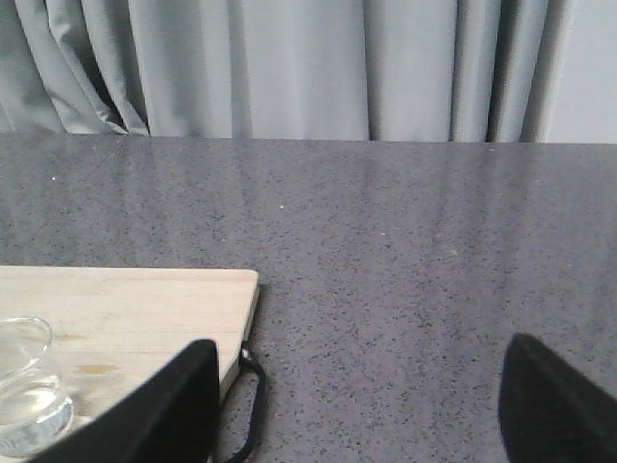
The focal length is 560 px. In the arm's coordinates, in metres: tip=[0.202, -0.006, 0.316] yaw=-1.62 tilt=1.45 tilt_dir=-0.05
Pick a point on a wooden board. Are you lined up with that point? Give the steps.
Wooden board: pixel (120, 322)
Where the gripper would land if lowered straight down: below the picture
Offset right in the picture ~ -0.181 m
Offset up in the picture ~ 0.239 m
Picture right, in the arm's axes = (cos(yaw), sin(yaw)) = (cos(-1.62), sin(-1.62)) = (-0.049, -0.999)
Picture up, in the arm's axes = (-sin(yaw), cos(yaw)) = (0.999, -0.049)
Move = offset right * picture right + offset up * picture up = -0.181 * (-0.049, -0.999) + 0.239 * (0.999, -0.049) = (0.248, 0.169) m
Target = tip + move = (0.202, -0.006) + (0.248, 0.169) = (0.450, 0.163) m
Distance to move = sqrt(0.248**2 + 0.169**2) = 0.300 m
Lined up (within 0.02 m)? 0.300 >= 0.02, so no
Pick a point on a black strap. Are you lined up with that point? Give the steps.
Black strap: pixel (257, 419)
Where the gripper would land if lowered straight down: below the picture
Offset right in the picture ~ -0.072 m
Offset up in the picture ~ 0.162 m
Picture right, in the arm's axes = (cos(yaw), sin(yaw)) = (cos(-1.62), sin(-1.62)) = (-0.049, -0.999)
Picture up, in the arm's axes = (-sin(yaw), cos(yaw)) = (0.999, -0.049)
Move = offset right * picture right + offset up * picture up = -0.072 * (-0.049, -0.999) + 0.162 * (0.999, -0.049) = (0.165, 0.064) m
Target = tip + move = (0.202, -0.006) + (0.165, 0.064) = (0.367, 0.058) m
Distance to move = sqrt(0.165**2 + 0.064**2) = 0.177 m
Lined up (within 0.02 m)? 0.177 >= 0.02, so no
